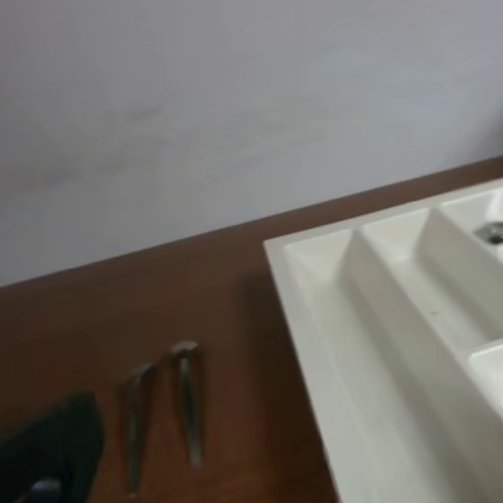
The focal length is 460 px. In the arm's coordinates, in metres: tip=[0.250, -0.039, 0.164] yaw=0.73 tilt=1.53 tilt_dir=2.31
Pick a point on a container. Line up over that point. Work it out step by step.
Container: pixel (333, 302)
Where the gripper would land: below the image
Offset right in the image ~ -0.014 m
Offset up in the image ~ 0.285 m
Image right, in the arm's axes = (cos(yaw), sin(yaw)) = (cos(0.73), sin(0.73)) = (0.745, 0.667)
Image up, in the arm's axes = (-sin(yaw), cos(yaw)) = (-0.667, 0.745)
Move = offset right * image right + offset up * image up = -0.014 * (0.745, 0.667) + 0.285 * (-0.667, 0.745) = (-0.201, 0.203) m
Goal = tip + move = (0.250, -0.039) + (-0.201, 0.203) = (0.049, 0.164) m
Length of the move = sqrt((-0.201)**2 + 0.203**2) = 0.286 m
Lined up before the move (within 0.02 m)? 0.286 >= 0.02, so no
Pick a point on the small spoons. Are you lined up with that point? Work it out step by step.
Small spoons: pixel (189, 397)
Where the gripper would land: below the image
Offset right in the image ~ -0.130 m
Offset up in the image ~ 0.189 m
Image right, in the arm's axes = (cos(yaw), sin(yaw)) = (cos(0.73), sin(0.73)) = (0.745, 0.667)
Image up, in the arm's axes = (-sin(yaw), cos(yaw)) = (-0.667, 0.745)
Move = offset right * image right + offset up * image up = -0.130 * (0.745, 0.667) + 0.189 * (-0.667, 0.745) = (-0.223, 0.054) m
Goal = tip + move = (0.250, -0.039) + (-0.223, 0.054) = (0.027, 0.015) m
Length of the move = sqrt((-0.223)**2 + 0.054**2) = 0.229 m
Lined up (within 0.02 m)? 0.229 >= 0.02, so no
